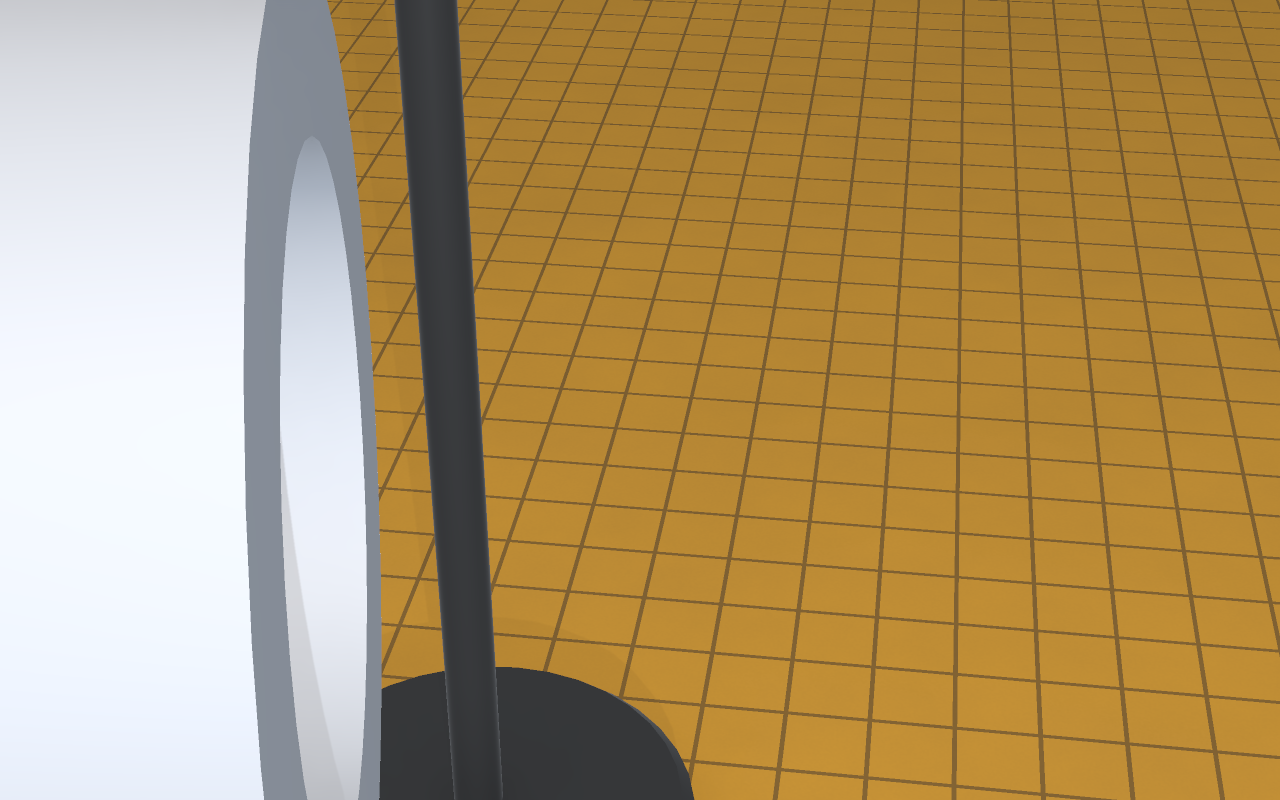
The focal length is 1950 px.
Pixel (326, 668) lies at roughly 0.234 m from the camera.
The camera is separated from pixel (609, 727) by 0.481 m.
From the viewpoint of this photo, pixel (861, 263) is 0.720 m away.
